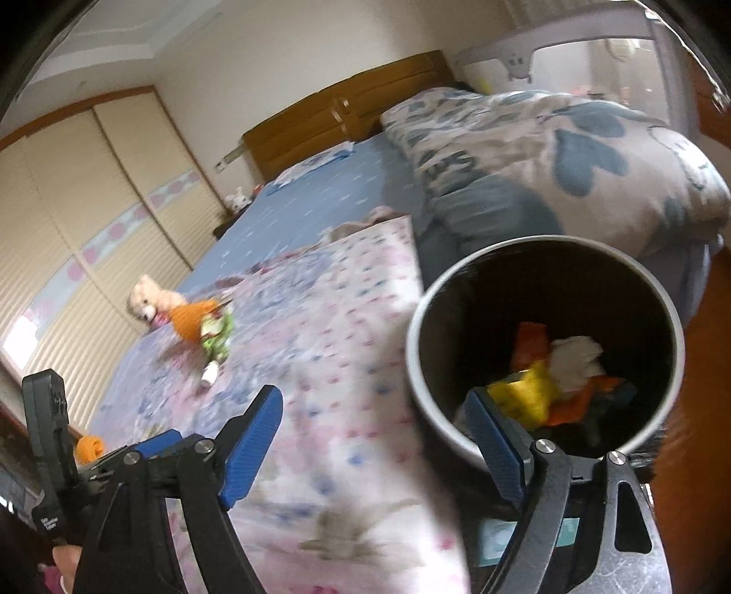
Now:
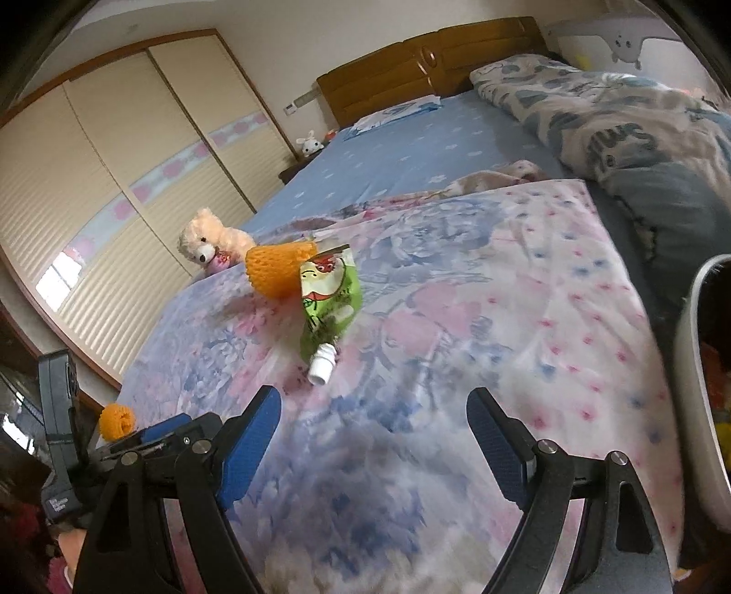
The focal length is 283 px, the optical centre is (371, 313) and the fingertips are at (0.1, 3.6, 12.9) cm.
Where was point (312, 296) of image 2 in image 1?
[207, 336]
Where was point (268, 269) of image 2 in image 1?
[186, 321]
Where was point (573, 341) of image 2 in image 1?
[339, 339]
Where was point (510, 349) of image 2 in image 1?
[303, 350]
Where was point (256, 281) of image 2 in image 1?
[179, 331]
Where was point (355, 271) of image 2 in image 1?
[235, 316]
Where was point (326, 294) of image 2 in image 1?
[215, 334]
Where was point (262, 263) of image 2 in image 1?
[182, 318]
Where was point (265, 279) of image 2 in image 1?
[184, 328]
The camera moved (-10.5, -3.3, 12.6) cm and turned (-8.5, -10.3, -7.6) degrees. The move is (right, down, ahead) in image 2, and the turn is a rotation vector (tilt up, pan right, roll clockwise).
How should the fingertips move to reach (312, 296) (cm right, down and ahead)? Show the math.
Same point in image 1: (207, 336)
Lens distortion: too large to triangulate
Depth ~ 23.7 cm
Right of the camera = (x - centre x) * depth / focal length = (312 - 371) * 23.7 / 283 = -4.9 cm
Down from the camera = (y - centre y) * depth / focal length = (296 - 313) * 23.7 / 283 = -1.4 cm
Offset = (right, down, depth) - fingertips = (-4.9, -1.4, 23.7) - (0.1, 3.6, 12.9) = (-5.0, -5.0, 10.8) cm
Would closing now pinch that exact spot? no
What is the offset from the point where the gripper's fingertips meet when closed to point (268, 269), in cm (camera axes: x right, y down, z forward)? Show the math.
Same point in image 1: (186, 321)
Lens distortion: too large to triangulate
Depth ~ 29.2 cm
Right of the camera ~ -11.3 cm
Down from the camera ~ -4.8 cm
Offset = (right, down, depth) - fingertips = (-11.3, -4.8, 29.2) - (0.1, 3.6, 12.9) = (-11.4, -8.4, 16.3) cm
Would closing now pinch that exact spot? no
